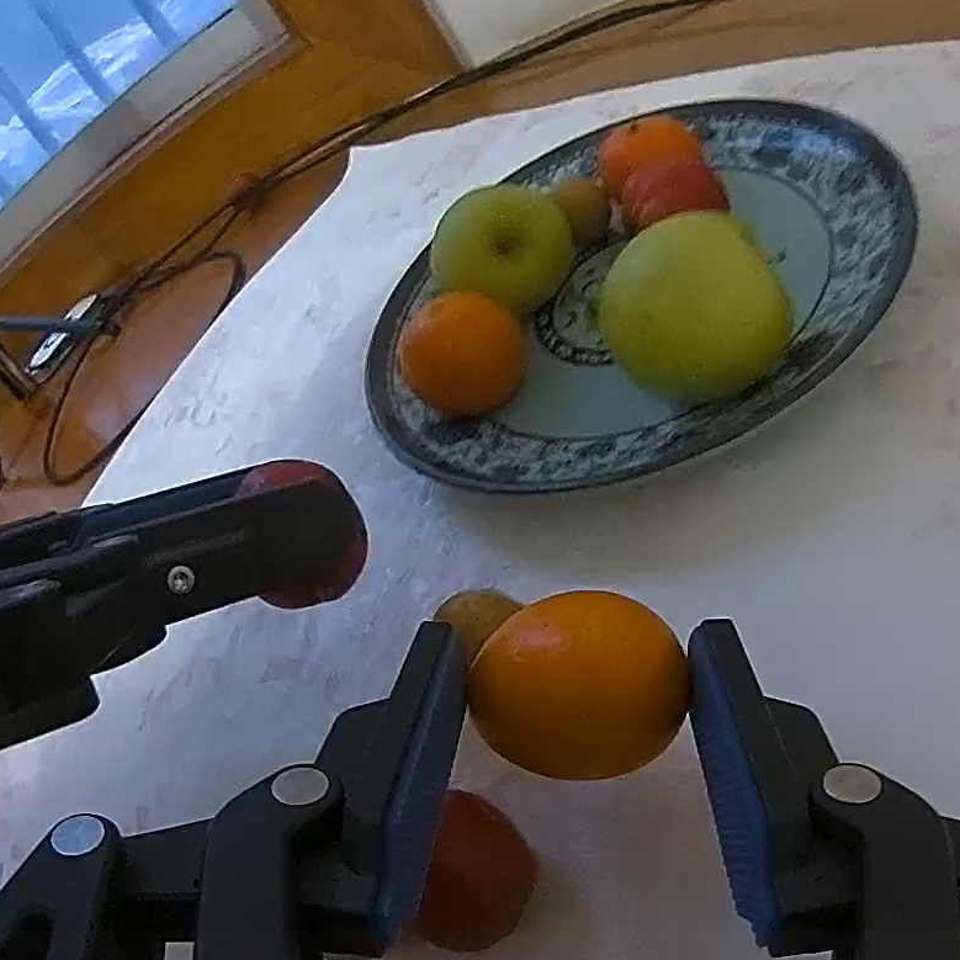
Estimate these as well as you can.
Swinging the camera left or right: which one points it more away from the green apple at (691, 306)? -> Left.
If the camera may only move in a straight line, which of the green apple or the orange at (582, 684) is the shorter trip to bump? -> The orange.
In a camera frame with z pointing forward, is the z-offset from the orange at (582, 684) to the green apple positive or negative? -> Positive.
